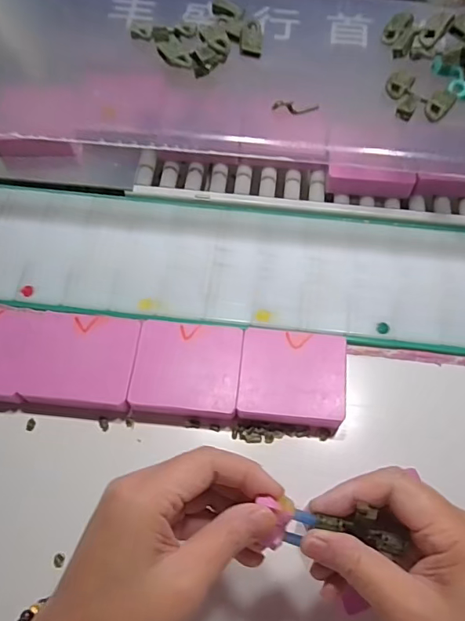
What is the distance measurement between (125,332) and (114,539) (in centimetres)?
18.6

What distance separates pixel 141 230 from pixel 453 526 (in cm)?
32.9

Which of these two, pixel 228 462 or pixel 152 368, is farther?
pixel 152 368

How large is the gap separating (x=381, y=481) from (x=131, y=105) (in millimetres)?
408

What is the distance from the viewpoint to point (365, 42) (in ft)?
1.305

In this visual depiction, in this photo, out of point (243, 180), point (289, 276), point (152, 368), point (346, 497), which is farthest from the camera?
point (243, 180)

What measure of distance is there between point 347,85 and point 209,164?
141 millimetres

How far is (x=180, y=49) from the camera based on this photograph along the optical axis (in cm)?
37.1

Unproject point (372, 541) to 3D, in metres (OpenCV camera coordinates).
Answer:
(0.071, 0.116, 0.226)

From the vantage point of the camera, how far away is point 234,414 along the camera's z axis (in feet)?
1.104

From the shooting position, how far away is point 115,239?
1.378 feet

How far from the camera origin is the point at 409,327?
1.236 feet

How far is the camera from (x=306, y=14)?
413 mm

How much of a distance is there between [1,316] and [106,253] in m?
0.097

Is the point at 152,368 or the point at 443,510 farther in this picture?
the point at 152,368

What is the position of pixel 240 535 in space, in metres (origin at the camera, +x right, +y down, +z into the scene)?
(0.004, 0.109, 0.221)

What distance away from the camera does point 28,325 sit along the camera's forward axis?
36.4cm

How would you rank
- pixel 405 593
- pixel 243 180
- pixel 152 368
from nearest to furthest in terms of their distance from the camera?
pixel 405 593 < pixel 152 368 < pixel 243 180

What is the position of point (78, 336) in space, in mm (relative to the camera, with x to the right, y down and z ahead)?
(-115, 21, 359)

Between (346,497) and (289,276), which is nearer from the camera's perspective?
(346,497)

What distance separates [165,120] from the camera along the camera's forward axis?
482 mm

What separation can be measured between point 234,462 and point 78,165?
358mm

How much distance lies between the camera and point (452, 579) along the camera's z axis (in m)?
0.196
